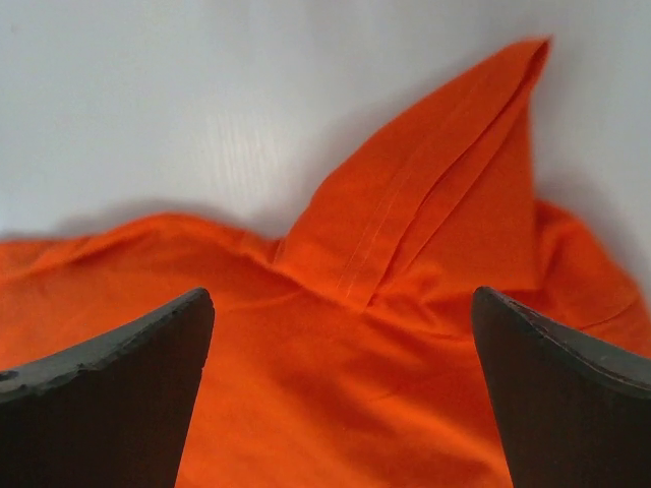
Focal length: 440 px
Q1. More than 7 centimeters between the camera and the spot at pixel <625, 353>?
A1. yep

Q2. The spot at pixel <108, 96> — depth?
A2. 31.2 centimeters

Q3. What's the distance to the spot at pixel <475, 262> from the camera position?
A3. 20.3 centimeters

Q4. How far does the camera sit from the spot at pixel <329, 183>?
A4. 23.0 centimeters

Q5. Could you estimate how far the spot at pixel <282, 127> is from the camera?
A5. 25.6 centimeters

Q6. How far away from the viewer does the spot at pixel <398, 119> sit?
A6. 21.4 centimeters

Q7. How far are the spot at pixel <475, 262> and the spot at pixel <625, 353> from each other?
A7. 11.8 centimeters

